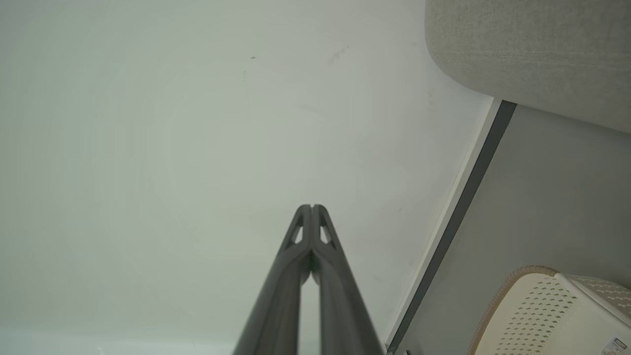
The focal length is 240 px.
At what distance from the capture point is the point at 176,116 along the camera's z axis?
52.1 cm

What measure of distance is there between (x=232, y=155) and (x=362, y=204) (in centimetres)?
35.8

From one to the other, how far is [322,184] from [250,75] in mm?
294

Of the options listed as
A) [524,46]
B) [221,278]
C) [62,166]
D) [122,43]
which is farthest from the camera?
[221,278]

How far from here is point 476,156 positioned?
584mm

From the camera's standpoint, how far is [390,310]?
0.89m

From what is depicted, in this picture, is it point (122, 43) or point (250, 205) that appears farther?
point (250, 205)

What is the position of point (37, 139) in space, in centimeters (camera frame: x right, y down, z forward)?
(-61.8, -13.0, 51.8)

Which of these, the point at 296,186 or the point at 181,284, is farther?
the point at 181,284

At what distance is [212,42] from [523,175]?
71.0cm

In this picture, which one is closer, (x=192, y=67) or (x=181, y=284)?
(x=192, y=67)

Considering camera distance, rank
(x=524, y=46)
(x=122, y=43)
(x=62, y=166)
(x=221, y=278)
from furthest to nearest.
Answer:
(x=221, y=278) → (x=62, y=166) → (x=122, y=43) → (x=524, y=46)

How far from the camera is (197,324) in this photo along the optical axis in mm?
888

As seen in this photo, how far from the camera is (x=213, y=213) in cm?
64.8

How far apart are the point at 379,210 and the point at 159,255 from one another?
655 millimetres

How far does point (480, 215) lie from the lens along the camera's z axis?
0.63 meters

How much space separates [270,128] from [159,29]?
0.891ft

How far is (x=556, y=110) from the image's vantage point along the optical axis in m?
0.22

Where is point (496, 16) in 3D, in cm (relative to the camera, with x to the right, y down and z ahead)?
(16.6, -16.1, 20.1)

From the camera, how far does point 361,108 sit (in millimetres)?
529

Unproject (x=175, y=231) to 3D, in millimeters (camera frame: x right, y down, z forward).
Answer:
(-378, 98, 674)

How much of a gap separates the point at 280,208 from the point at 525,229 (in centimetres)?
57.1

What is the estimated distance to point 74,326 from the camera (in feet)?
2.80
